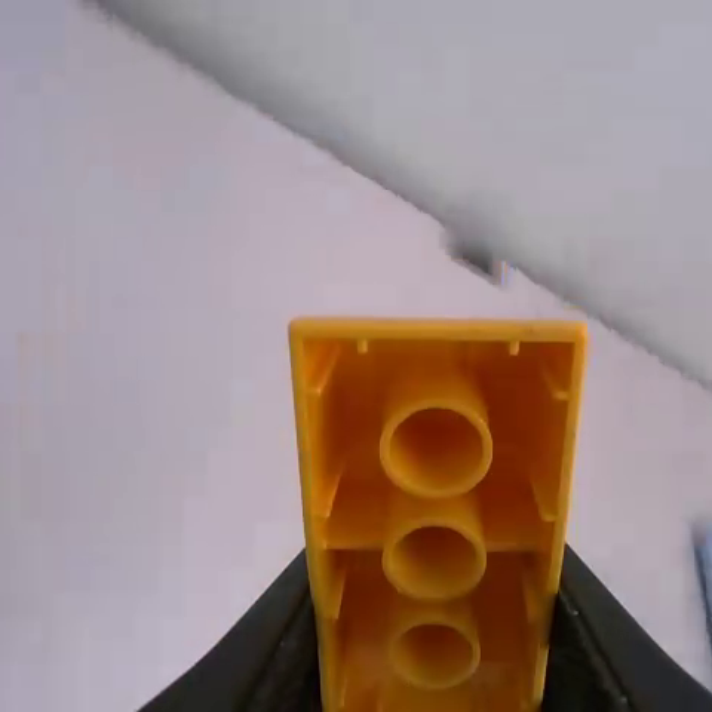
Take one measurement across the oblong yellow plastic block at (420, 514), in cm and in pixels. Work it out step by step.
Actual size ≈ 3.2 cm
Edge pixels: (304, 514), (567, 514)
Apparent size = 567 − 304 = 263 px
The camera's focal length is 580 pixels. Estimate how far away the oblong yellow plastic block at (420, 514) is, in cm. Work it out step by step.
Depth = focal length × actual size ÷ apparent size = 580 × 3.2 ÷ 263 = 7.1 cm
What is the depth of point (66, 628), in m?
0.227
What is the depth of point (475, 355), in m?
0.075
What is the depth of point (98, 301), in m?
0.274
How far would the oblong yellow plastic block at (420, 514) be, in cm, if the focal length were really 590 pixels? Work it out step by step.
Depth = focal length × actual size ÷ apparent size = 590 × 3.2 ÷ 263 = 7.2 cm
